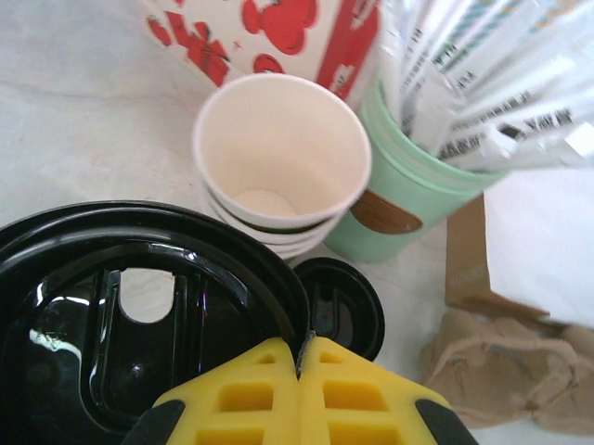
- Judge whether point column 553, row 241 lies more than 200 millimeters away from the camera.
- yes
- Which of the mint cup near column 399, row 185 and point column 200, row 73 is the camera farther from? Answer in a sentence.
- Of the mint cup near column 399, row 185 and point column 200, row 73, the one with the larger depth is point column 200, row 73.
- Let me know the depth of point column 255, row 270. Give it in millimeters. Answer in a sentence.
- In camera coordinates, point column 255, row 270 has a depth of 106 millimeters.
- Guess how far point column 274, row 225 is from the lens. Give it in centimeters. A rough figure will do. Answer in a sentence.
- From where the picture was taken, point column 274, row 225 is about 17 centimeters away.
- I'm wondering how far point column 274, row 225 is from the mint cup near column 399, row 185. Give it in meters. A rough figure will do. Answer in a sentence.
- Measured point to point, the mint cup near column 399, row 185 and point column 274, row 225 are 0.10 meters apart.
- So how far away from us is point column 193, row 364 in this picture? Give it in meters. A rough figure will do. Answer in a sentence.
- In this image, the depth of point column 193, row 364 is roughly 0.12 meters.
